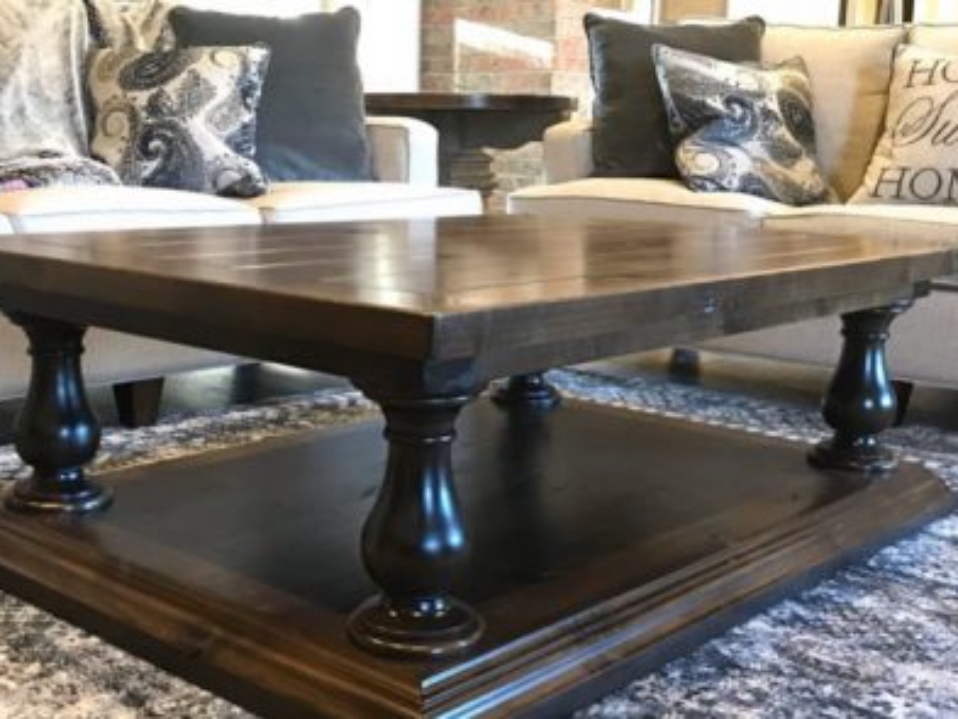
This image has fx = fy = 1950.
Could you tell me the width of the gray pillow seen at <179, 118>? Something like 16.2 inches.
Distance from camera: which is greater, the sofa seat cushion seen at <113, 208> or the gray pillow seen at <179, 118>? My answer is the gray pillow.
